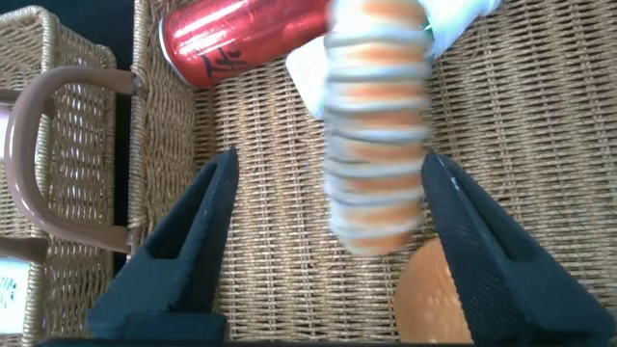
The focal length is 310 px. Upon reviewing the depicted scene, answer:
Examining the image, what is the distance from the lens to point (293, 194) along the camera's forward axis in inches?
9.65

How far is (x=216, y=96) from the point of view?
275 mm

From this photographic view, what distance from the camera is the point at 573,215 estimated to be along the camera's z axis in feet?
0.641

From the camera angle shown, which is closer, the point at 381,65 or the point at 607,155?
the point at 381,65

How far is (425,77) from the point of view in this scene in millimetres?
180

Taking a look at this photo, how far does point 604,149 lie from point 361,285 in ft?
0.587

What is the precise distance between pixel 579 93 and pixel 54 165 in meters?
0.374

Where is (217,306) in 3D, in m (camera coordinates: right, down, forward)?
(-0.069, 0.101, 0.244)

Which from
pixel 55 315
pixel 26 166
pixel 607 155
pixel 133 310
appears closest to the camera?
pixel 133 310

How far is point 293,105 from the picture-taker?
25.7cm

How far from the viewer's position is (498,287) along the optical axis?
76 mm

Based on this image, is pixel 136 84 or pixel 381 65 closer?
pixel 381 65

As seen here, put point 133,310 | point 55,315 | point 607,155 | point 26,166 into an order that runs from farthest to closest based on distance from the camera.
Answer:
point 55,315
point 607,155
point 26,166
point 133,310

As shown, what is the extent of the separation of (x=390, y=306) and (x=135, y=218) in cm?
17.8

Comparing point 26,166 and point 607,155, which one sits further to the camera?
point 607,155

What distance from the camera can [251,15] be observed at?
8.52 inches

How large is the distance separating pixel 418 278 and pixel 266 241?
0.382 ft

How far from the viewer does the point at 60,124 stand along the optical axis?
24.7 centimetres

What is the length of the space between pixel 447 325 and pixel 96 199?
0.280 meters

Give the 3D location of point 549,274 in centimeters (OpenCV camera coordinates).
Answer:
(5.8, 2.3, 7.4)

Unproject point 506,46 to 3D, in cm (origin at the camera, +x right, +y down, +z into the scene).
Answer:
(14.3, -9.3, 22.1)

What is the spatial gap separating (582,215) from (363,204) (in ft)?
0.458

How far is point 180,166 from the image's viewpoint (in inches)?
9.58
